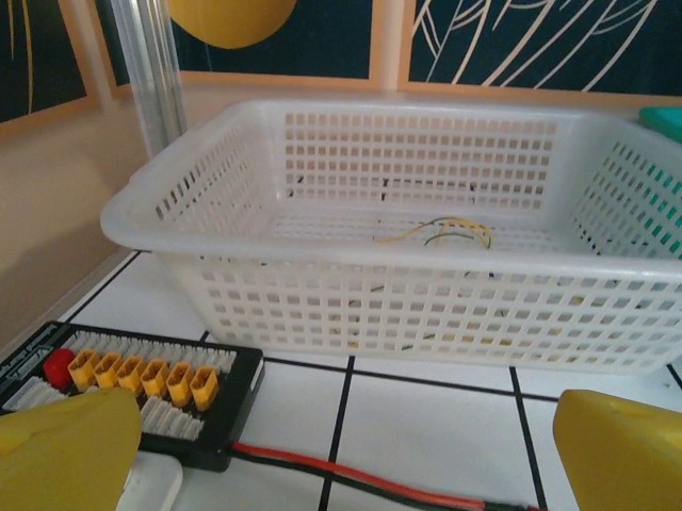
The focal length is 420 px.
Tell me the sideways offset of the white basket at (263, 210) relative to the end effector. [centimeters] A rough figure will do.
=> Left by 7 cm.
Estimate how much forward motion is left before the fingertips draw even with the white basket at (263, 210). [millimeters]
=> 305 mm.
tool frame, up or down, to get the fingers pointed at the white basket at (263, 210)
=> Down.
